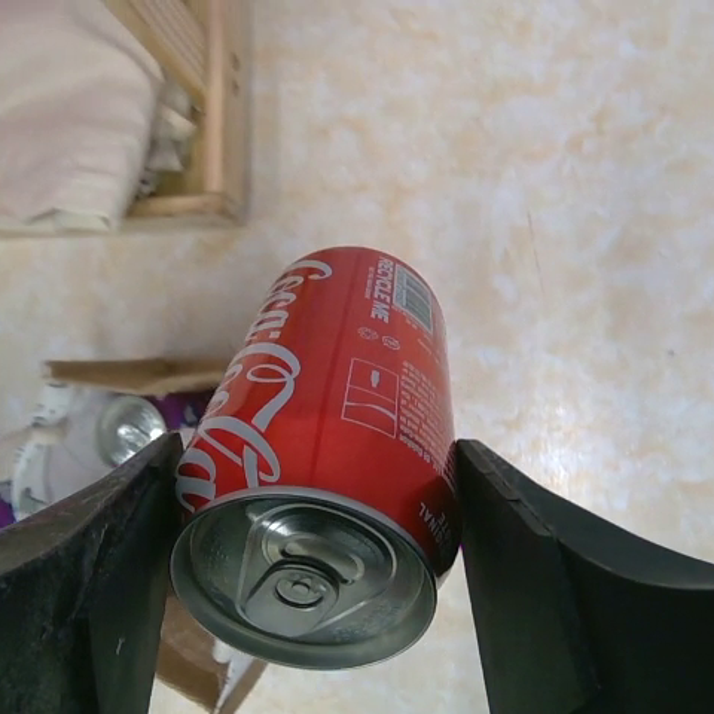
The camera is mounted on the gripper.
The red aluminium cola can at (316, 551) is how far from the camera?
roughly 0.113 metres
In the real world, how wide is the red aluminium cola can at (316, 551)?
roughly 0.056 metres
What is the maximum extent of the red aluminium cola can at (316, 551)?
roughly 0.117 metres
